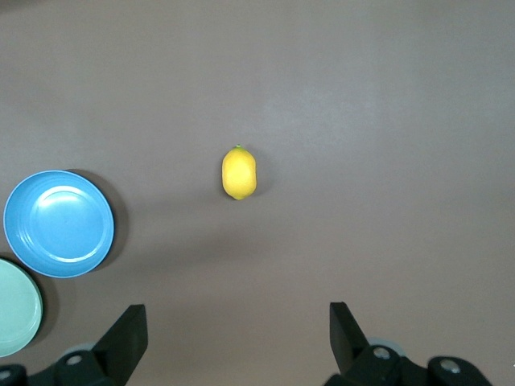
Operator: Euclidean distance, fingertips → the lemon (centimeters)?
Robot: 36.5 cm
